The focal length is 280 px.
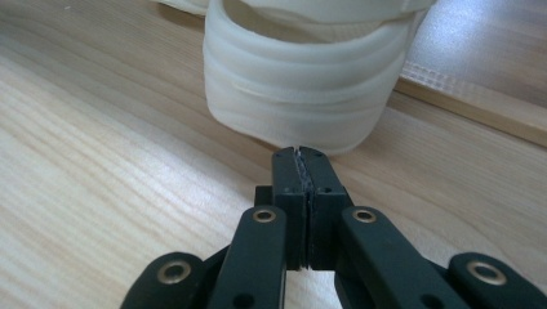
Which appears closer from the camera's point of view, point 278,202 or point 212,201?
point 278,202

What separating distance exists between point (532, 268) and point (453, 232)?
0.031 meters

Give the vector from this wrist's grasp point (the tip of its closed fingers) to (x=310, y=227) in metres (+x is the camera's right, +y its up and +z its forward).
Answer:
(0.002, -0.014, -0.033)

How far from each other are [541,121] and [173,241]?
19.8 centimetres

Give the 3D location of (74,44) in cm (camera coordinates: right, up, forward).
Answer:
(-13.9, 7.7, 19.4)

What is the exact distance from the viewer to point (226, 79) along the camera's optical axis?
109 mm

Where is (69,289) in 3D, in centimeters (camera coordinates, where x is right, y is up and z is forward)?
(-8.0, -5.3, 10.9)

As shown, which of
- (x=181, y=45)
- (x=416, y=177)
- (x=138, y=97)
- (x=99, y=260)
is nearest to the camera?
(x=99, y=260)

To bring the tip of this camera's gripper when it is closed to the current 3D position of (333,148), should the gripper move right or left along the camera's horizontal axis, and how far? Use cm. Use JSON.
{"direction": "right", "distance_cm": 1.9}

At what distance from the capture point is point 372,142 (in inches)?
6.00

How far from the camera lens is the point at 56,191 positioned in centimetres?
13.1

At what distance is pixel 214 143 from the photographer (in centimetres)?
14.9

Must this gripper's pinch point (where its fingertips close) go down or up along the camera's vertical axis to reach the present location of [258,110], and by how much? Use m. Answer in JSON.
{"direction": "up", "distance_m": 0.023}

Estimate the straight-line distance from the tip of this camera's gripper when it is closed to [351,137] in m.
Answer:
0.028

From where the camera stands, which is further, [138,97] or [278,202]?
[138,97]

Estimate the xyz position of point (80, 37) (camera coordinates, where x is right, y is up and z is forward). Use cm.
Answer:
(-13.7, 8.3, 19.8)

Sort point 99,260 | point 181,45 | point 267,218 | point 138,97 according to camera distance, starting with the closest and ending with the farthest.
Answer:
point 267,218 → point 99,260 → point 138,97 → point 181,45

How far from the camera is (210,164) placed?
5.59 inches

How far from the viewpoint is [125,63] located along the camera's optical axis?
184 millimetres

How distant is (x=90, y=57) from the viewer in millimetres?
187

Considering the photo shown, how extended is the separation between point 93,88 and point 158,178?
82mm

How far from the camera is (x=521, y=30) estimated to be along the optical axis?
0.210 meters

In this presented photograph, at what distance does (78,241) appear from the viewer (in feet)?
0.390

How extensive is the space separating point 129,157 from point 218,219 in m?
0.059

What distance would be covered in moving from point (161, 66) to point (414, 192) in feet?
0.551

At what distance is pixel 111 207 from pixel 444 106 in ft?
0.615

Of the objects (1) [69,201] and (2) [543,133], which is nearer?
(1) [69,201]
